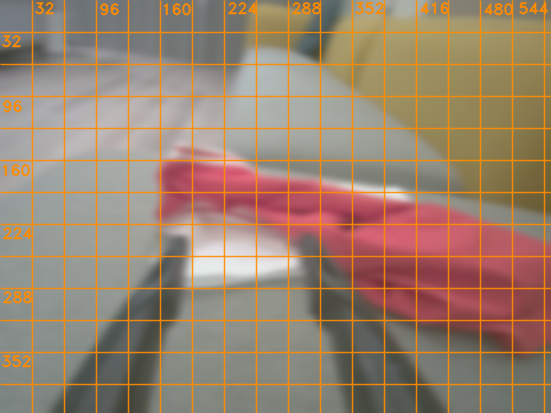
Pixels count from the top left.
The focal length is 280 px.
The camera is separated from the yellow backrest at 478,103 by 29.1 inches.
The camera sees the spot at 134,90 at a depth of 76.3 inches.
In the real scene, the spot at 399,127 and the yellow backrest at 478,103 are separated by 7.5 inches, point to point.
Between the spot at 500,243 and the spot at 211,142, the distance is 52.1 inches.
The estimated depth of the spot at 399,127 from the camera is 34.2 inches.
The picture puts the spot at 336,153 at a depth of 24.4 inches.
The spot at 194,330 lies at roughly 7.0 inches from the camera.
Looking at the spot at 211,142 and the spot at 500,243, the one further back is the spot at 211,142.
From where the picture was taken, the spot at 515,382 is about 7.8 inches away.
